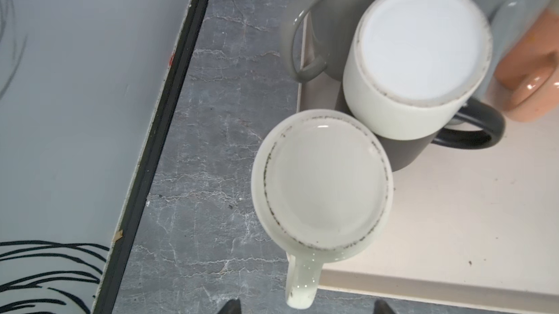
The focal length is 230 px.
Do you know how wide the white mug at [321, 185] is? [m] 0.077 metres
